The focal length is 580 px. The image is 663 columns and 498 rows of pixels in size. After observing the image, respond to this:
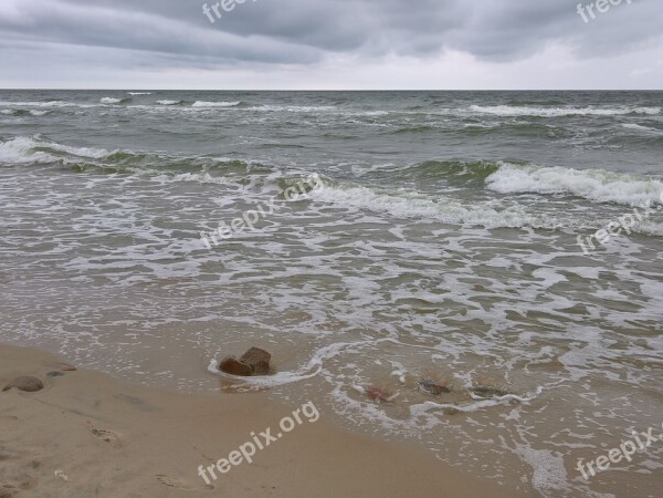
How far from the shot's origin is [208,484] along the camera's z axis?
2.94m

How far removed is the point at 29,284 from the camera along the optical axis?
19.5 feet

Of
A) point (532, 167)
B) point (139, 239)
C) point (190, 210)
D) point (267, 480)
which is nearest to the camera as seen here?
point (267, 480)

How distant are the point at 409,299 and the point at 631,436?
2.55 meters

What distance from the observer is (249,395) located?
3.96 meters

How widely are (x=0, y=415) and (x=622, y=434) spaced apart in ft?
12.5

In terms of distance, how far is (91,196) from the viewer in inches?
439

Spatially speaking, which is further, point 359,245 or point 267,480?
point 359,245

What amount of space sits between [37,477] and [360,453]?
68.0 inches

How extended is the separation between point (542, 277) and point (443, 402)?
340 cm

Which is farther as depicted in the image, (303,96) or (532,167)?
(303,96)

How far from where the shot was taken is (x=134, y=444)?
324 cm

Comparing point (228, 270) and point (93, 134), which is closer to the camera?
point (228, 270)

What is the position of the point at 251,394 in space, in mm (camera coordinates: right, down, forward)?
(-552, 998, 3975)

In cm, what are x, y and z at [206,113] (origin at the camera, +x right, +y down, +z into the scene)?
(-838, -903, 3841)

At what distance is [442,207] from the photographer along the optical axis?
403 inches

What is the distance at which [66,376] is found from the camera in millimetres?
4029

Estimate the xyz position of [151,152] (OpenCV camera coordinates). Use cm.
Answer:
(-557, -300, 1773)

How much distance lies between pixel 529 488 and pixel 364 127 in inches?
924

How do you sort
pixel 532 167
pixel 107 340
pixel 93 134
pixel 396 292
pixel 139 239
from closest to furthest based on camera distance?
pixel 107 340
pixel 396 292
pixel 139 239
pixel 532 167
pixel 93 134

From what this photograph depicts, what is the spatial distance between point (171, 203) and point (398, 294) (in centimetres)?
616

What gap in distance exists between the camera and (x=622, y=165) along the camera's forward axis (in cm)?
1545

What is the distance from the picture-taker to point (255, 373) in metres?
4.23
